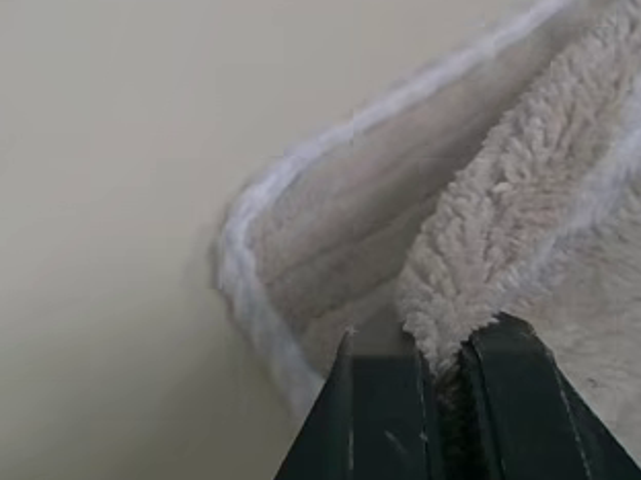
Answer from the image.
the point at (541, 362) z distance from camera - 3 inches.
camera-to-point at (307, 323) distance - 6 inches.
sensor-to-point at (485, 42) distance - 7 inches.
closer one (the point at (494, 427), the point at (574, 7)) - The point at (494, 427).
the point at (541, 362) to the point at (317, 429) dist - 1 inch.
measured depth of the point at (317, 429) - 3 inches.
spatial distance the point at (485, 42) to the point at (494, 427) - 5 inches.
